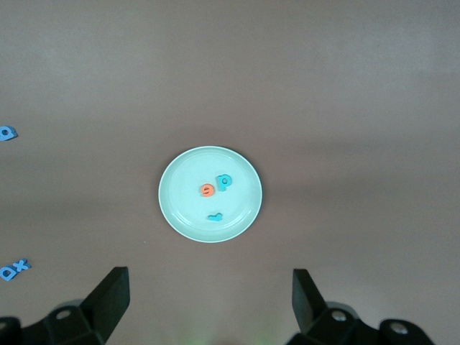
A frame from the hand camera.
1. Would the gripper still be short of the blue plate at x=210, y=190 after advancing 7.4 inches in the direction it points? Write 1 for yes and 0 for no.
1
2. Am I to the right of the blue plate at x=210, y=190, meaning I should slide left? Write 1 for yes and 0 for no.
1
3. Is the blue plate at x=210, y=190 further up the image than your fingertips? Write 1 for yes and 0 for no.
1
